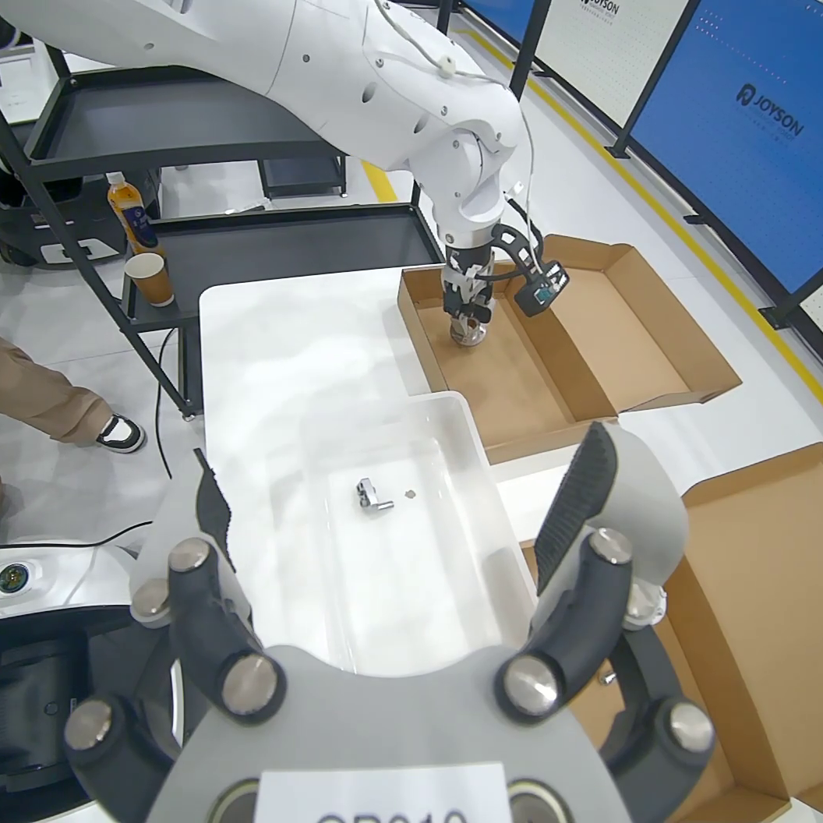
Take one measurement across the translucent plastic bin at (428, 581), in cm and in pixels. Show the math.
Actual span ~ 21.1 cm
Edges: (318, 550), (507, 520)
Span in the image = sqrt((507 - 318)**2 + (550 - 520)**2) = 191 px
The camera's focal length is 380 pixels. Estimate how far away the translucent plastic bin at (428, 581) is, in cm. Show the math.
Depth = focal length * actual span / span in the image = 380 * 21.1 / 191 = 42.0 cm
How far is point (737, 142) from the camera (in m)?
1.533
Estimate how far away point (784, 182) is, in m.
1.421
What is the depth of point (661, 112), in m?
1.797
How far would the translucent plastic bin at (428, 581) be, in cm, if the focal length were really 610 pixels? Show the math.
Depth = focal length * actual span / span in the image = 610 * 21.1 / 191 = 67.4 cm
